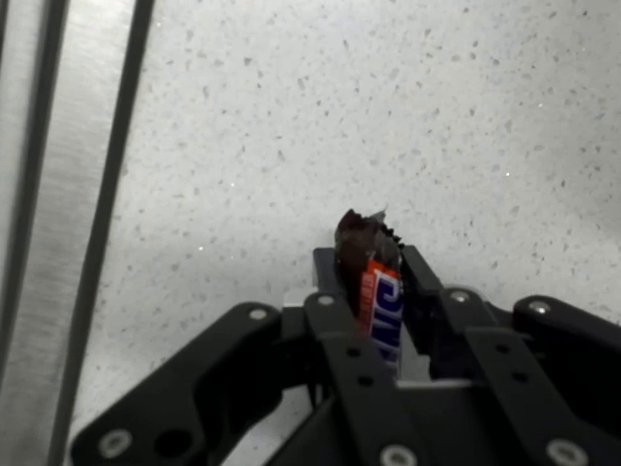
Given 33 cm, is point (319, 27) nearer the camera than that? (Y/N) Y.
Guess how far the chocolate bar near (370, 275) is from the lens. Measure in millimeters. 152
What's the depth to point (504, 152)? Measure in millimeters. 202
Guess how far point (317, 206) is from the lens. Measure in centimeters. 19.8
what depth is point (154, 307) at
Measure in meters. 0.200
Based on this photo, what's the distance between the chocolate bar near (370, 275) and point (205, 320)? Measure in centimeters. 8.6
